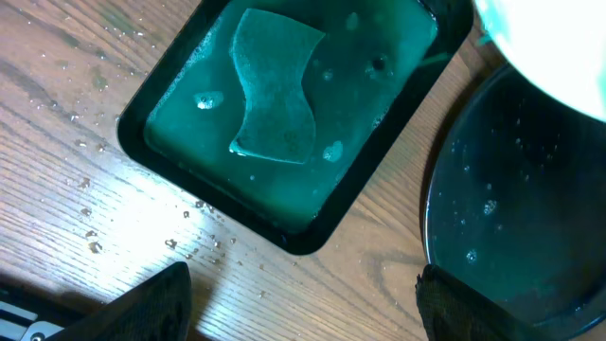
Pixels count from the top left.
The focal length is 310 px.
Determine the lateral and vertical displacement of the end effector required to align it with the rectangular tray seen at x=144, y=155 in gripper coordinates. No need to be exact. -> Left by 13 cm, then down by 3 cm
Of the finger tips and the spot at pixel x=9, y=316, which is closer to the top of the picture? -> The finger tips
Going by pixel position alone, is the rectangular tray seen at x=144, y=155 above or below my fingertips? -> Above
